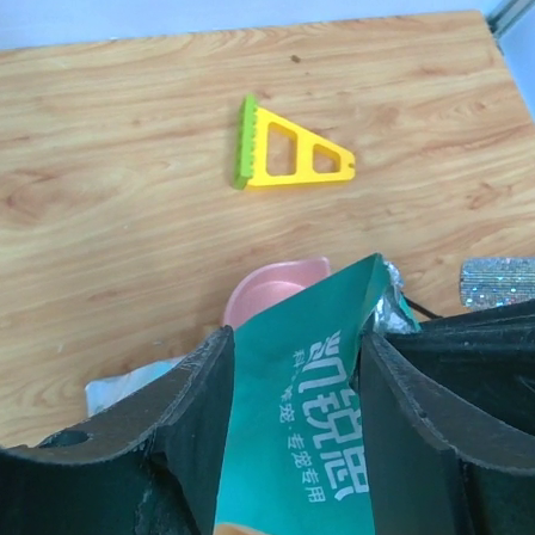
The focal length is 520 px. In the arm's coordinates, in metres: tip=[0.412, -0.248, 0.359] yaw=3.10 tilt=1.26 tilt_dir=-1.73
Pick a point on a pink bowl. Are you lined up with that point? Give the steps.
Pink bowl: at (282, 278)
Where the gripper would land if lowered straight down: (260, 363)
Offset right in the image ~ 0.095 m
Offset up in the image ~ 0.136 m
Image right, in the arm's axes = (cos(yaw), sin(yaw)) = (cos(3.10), sin(3.10)) = (-0.999, 0.042)
Image up, in the arm's axes = (-sin(yaw), cos(yaw)) = (-0.042, -0.999)
Move = offset right * image right + offset up * image up = 0.095 * (-0.999, 0.042) + 0.136 * (-0.042, -0.999) = (-0.101, -0.132) m
New position = tip + move = (0.412, -0.248) + (-0.101, -0.132) = (0.311, -0.380) m
Distance to move = sqrt((-0.101)**2 + (-0.132)**2) = 0.166 m
Lined up (within 0.02 m)? 0.166 >= 0.02, so no
